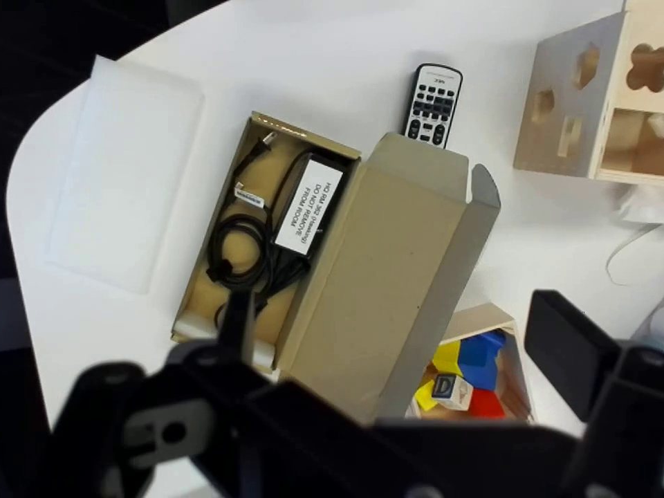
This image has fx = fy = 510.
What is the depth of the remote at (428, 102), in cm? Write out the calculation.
Actual span: about 4.9 cm
Edges: (409, 98), (453, 109)
Span in pixels = sqrt((453 - 409)^2 + (109 - 98)^2) = 45 px
Distance = focal length * actual span / span in pixels = 510 * 4.9 / 45 = 55.5 cm
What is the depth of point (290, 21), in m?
0.539
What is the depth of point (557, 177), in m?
0.587
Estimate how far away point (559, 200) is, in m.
0.593
